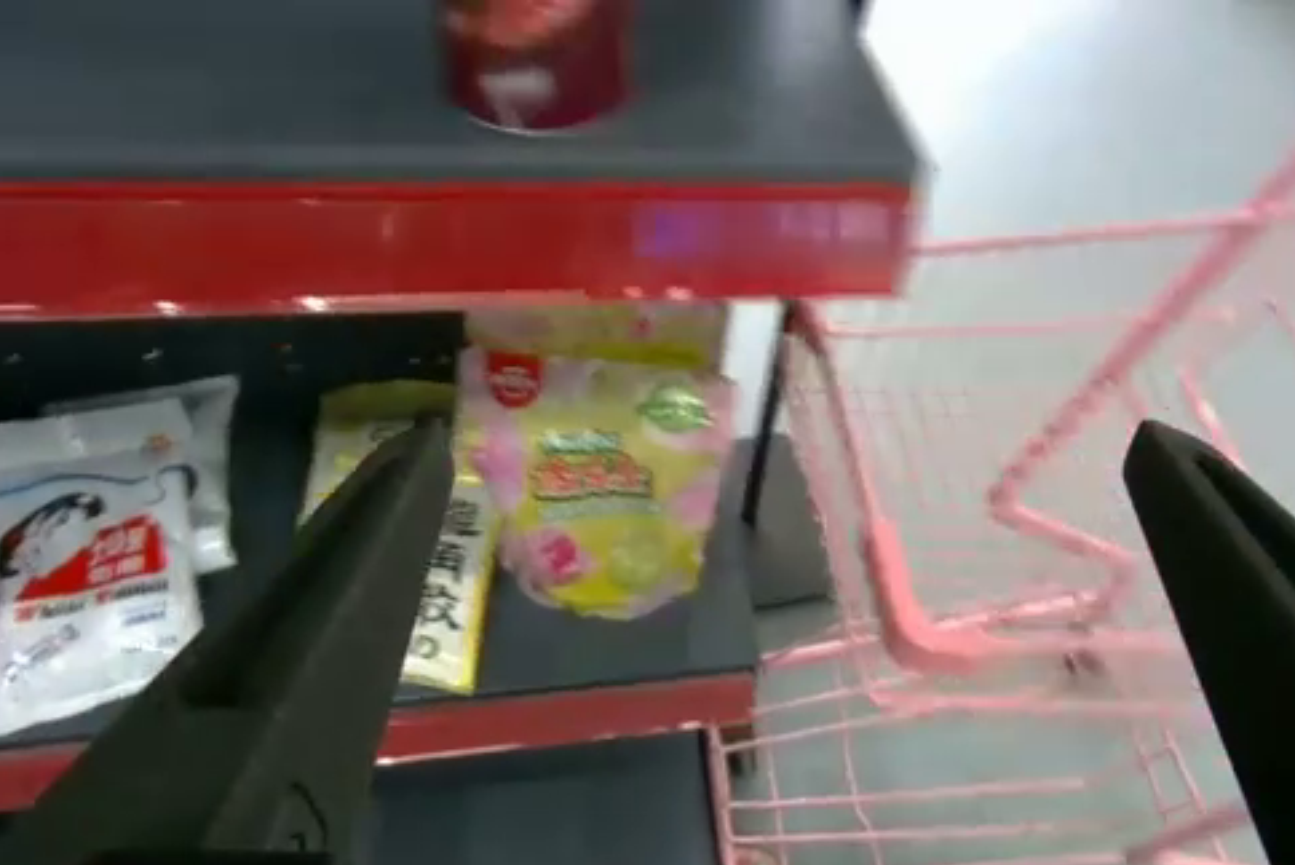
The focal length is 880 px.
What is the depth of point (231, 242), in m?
0.270
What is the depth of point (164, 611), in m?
0.581
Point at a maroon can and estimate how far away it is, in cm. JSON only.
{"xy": [539, 52], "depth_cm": 26.7}
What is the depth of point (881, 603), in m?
0.444
